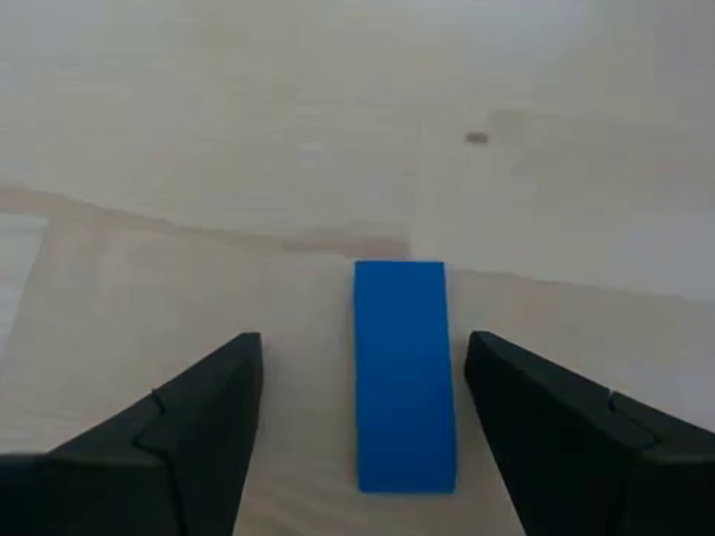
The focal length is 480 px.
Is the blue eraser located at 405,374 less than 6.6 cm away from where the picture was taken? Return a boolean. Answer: false
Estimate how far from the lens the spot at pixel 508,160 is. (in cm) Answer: around 12.7 cm
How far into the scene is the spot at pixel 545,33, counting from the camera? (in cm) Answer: around 14.0 cm
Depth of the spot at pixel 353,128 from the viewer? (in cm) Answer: around 12.6 cm
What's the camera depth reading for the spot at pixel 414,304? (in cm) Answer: around 10.6 cm
